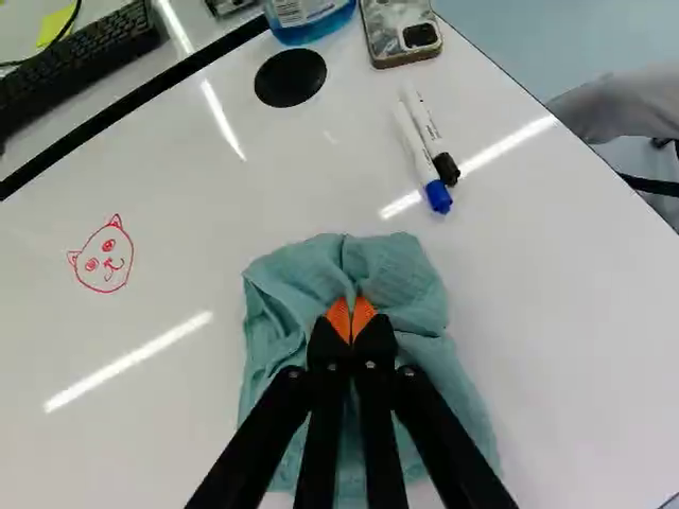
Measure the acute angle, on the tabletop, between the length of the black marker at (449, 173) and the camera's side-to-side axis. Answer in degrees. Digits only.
74
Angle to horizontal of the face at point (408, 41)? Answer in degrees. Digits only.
1
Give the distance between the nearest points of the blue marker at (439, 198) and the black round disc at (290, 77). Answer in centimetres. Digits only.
10.1
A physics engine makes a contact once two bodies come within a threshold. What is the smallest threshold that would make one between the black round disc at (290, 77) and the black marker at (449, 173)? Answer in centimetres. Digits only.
9.6
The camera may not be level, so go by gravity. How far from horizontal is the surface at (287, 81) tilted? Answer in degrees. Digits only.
1
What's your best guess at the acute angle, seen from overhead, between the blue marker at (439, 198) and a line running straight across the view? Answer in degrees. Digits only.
73
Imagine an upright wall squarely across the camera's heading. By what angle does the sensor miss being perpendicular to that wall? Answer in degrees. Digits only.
20
